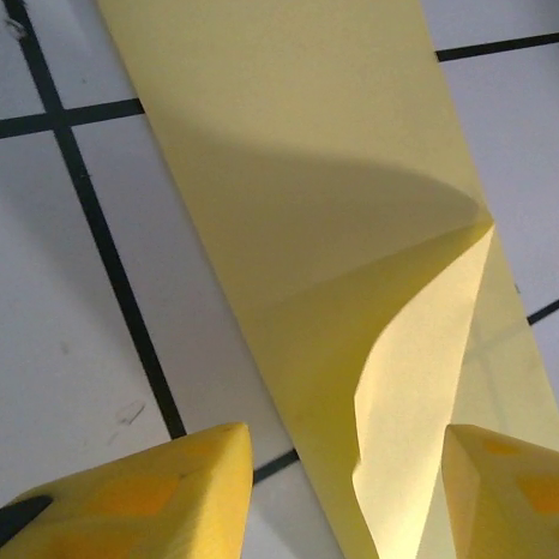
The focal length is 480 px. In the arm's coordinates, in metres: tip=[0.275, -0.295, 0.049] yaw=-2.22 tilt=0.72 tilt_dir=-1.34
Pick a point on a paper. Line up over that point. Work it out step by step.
Paper: pixel (293, 163)
Going straight down, the gripper lands at: (271, 409)
Gap right in the picture ≈ 0.005 m
Gap up in the picture ≈ 0.068 m
Picture right, in the arm's axes = (cos(yaw), sin(yaw)) = (cos(-2.22), sin(-2.22)) = (-0.605, -0.797)
Picture up, in the arm's axes = (-sin(yaw), cos(yaw)) = (0.797, -0.605)
Move = gap right × picture right + gap up × picture up = 0.005 × (-0.605, -0.797) + 0.068 × (0.797, -0.605) = (0.051, -0.045) m
New position = tip + move = (0.275, -0.295) + (0.051, -0.045) = (0.326, -0.340) m
Length of the move = √(0.051² + (-0.045)²) = 0.068 m
Lined up already (within 0.02 m)? 0.068 ≥ 0.02, so no
